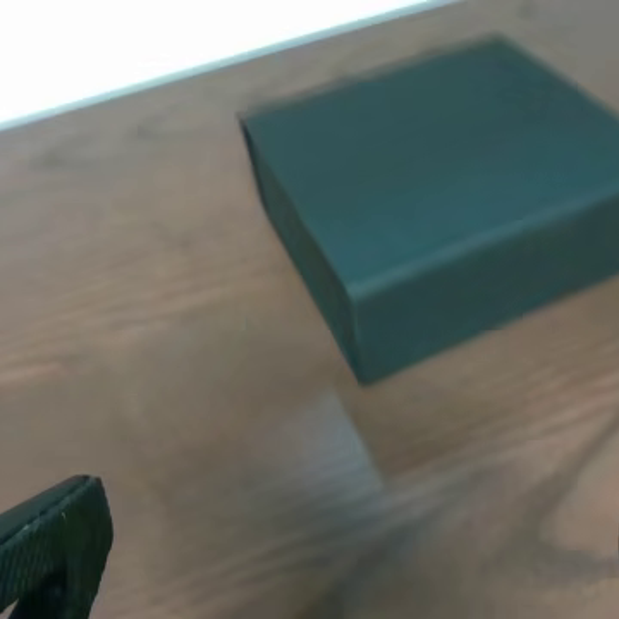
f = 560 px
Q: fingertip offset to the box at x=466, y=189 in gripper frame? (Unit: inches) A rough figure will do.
right 2, then up 0, then forward 9
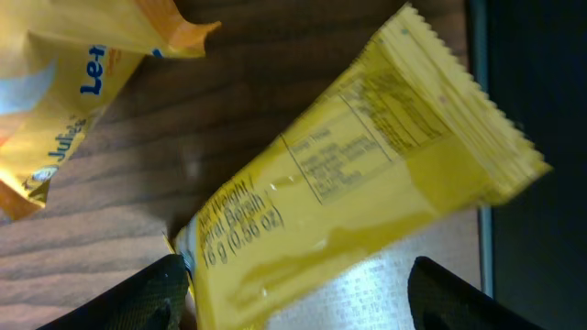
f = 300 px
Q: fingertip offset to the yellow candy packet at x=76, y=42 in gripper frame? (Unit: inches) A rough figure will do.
left 2, then up 3, then back 0
